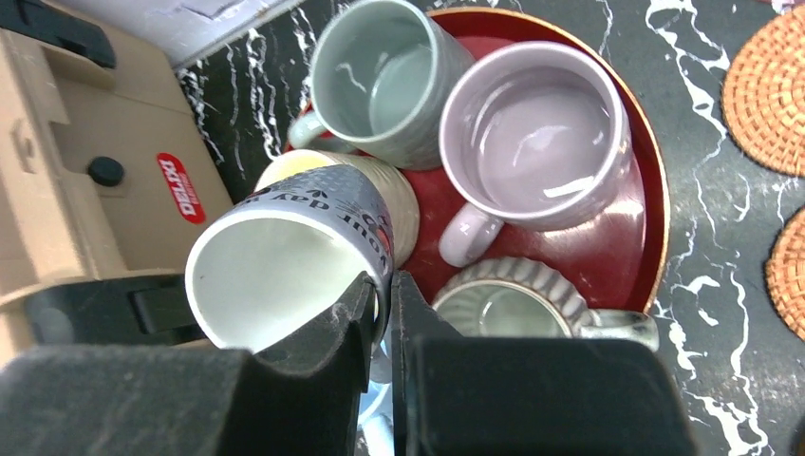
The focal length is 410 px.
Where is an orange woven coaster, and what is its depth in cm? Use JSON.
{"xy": [764, 83], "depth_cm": 22.9}
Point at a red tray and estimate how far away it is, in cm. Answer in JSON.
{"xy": [608, 252], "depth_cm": 26.7}
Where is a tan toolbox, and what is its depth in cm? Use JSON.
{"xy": [87, 232], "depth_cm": 24.9}
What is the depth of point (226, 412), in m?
0.034
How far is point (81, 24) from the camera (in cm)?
35.2
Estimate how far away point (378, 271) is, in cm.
13.2
